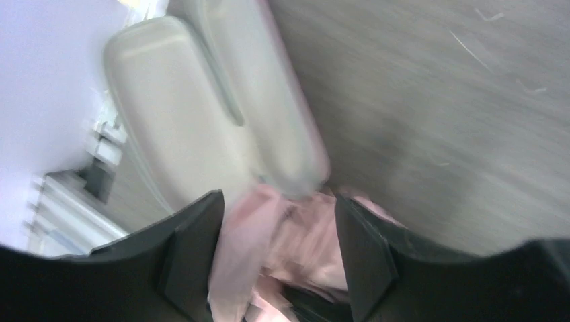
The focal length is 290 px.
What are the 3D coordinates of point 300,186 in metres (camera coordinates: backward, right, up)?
(-0.243, 0.013, -0.021)

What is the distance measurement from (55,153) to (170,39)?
0.719 ft

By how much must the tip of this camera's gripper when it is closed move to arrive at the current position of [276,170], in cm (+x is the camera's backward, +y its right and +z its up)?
(-9.7, -0.4, 1.1)

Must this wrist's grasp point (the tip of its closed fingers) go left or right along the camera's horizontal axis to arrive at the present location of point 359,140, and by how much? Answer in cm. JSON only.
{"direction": "right", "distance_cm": 6.2}

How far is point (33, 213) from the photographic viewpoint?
13.92 inches

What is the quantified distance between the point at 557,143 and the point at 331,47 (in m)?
0.170

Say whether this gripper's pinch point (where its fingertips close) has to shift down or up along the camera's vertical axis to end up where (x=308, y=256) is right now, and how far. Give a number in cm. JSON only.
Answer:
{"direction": "down", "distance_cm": 4.6}

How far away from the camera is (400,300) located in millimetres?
71

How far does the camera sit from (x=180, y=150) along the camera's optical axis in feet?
0.826

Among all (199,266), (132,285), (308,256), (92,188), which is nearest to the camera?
(132,285)

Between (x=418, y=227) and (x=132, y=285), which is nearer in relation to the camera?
(x=132, y=285)

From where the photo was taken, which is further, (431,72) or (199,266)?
(431,72)

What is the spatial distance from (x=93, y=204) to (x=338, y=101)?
294mm

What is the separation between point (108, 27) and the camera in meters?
0.274

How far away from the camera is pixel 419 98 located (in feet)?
0.699

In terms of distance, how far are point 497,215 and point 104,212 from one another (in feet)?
1.247

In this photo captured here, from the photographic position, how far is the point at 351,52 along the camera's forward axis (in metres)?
0.219

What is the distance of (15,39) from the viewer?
0.245 metres

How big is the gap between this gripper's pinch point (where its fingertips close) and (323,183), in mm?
103

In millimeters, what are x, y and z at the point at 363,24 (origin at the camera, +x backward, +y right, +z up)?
(-212, 58, 101)

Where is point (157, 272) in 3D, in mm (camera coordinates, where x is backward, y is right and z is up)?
(-73, -32, -28)

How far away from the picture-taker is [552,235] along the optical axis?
20.9cm

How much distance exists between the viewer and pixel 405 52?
20.9 cm

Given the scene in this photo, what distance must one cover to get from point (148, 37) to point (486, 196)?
296mm

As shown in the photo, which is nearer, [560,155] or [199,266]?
[199,266]

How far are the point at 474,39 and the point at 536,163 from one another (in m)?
0.097

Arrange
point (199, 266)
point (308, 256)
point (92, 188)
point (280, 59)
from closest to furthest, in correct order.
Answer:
point (199, 266), point (308, 256), point (280, 59), point (92, 188)
